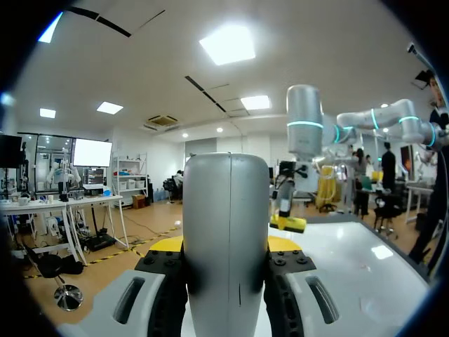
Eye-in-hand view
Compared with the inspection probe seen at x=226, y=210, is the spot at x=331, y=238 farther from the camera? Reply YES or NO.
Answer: YES
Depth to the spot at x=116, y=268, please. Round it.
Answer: 104cm
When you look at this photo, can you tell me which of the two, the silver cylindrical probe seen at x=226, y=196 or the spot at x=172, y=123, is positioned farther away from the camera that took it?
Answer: the spot at x=172, y=123
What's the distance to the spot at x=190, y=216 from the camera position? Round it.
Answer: 8cm
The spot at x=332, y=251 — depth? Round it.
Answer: 33cm
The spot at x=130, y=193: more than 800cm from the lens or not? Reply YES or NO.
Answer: NO
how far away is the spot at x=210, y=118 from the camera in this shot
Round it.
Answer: 400cm
